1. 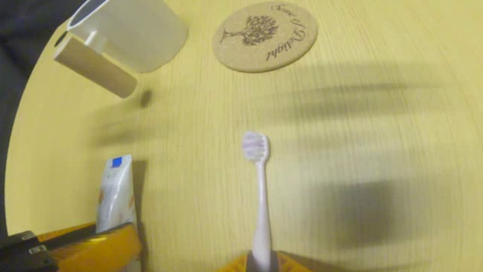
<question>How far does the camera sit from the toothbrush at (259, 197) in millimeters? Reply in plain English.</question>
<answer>Somewhere near 150 mm.</answer>
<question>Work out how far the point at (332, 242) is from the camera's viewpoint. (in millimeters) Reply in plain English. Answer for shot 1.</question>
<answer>That's 126 mm.</answer>
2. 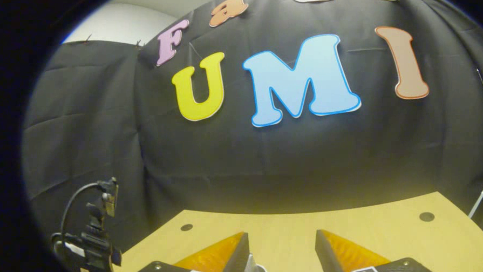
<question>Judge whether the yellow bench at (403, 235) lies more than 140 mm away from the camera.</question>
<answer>Yes</answer>
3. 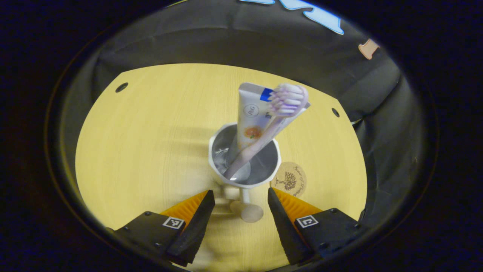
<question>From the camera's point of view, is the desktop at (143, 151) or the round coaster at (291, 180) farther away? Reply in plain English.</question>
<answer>Probably the round coaster.</answer>
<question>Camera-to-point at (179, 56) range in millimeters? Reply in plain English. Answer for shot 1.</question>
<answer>Maybe 224 mm.</answer>
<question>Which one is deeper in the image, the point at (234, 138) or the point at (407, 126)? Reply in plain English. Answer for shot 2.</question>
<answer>The point at (234, 138), it's more distant.</answer>
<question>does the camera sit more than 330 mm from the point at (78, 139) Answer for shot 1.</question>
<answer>No</answer>
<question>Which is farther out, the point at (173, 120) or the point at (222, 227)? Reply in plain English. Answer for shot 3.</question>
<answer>It's the point at (173, 120).</answer>
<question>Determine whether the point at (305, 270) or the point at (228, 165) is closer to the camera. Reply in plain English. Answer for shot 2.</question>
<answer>The point at (305, 270) is closest.</answer>
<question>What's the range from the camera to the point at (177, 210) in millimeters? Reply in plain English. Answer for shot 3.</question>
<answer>It's 85 mm away.</answer>
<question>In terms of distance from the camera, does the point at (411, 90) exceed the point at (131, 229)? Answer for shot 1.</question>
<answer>No</answer>
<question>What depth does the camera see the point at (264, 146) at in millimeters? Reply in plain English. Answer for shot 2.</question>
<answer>It's about 599 mm away.</answer>
